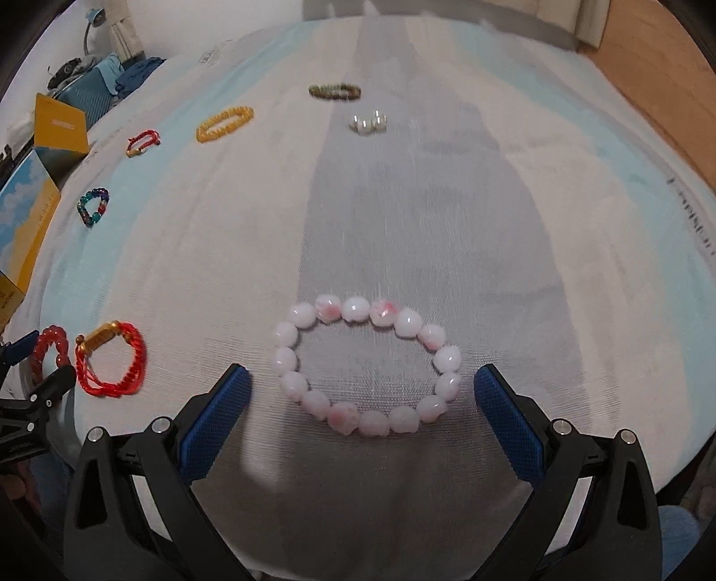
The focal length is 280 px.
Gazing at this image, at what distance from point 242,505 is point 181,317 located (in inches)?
3.79

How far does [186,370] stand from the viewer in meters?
0.107

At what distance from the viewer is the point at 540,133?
21.0 centimetres

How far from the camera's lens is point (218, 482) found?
8.4 cm

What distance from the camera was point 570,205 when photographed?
158mm

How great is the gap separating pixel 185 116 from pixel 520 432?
45.9 cm

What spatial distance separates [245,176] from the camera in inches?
6.69

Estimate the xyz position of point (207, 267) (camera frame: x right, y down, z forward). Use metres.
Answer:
(-0.087, -0.013, 0.134)

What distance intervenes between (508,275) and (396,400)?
85mm

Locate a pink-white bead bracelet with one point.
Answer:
(407, 322)

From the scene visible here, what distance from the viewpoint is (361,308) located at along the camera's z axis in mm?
118

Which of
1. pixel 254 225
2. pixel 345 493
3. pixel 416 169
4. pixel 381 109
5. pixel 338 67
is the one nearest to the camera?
pixel 345 493

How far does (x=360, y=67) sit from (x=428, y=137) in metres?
0.266

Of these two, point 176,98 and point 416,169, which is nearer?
point 416,169

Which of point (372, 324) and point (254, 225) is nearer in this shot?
point (372, 324)

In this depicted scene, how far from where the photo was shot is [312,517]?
80 mm

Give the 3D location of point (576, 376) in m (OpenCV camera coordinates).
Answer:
(0.105, 0.042, 0.103)

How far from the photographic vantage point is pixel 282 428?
0.320ft
